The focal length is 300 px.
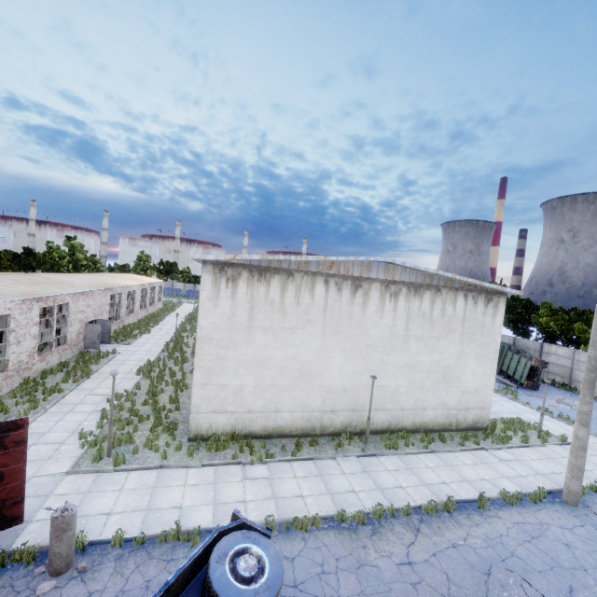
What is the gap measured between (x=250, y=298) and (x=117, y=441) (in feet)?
26.2

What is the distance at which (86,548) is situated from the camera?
778cm

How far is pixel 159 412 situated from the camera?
48.7 ft

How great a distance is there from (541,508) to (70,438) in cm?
1867

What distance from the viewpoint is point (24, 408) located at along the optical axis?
1457 cm

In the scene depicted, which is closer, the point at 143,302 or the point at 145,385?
the point at 145,385

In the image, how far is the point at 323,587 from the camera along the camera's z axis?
24.3 feet

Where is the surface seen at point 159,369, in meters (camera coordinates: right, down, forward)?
(-9.80, 5.05, 21.11)

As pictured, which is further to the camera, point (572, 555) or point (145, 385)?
point (145, 385)

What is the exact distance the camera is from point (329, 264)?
14.0m

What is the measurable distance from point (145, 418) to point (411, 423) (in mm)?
13544

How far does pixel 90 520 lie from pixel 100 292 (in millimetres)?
23352

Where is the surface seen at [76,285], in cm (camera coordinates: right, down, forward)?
(-1894, -108, 2552)

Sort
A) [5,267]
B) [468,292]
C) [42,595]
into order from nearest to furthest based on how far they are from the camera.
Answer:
1. [42,595]
2. [468,292]
3. [5,267]

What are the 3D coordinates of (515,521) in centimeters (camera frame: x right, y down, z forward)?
(746, 768, 1027)

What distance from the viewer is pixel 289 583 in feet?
24.3

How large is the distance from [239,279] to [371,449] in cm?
998

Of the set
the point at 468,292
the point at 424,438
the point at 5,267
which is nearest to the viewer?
the point at 424,438

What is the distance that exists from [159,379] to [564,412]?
28.4m

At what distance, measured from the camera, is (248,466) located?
38.6 ft

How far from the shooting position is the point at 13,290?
17.9 meters

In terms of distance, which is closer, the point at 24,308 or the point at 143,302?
the point at 24,308

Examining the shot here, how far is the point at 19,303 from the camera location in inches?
643
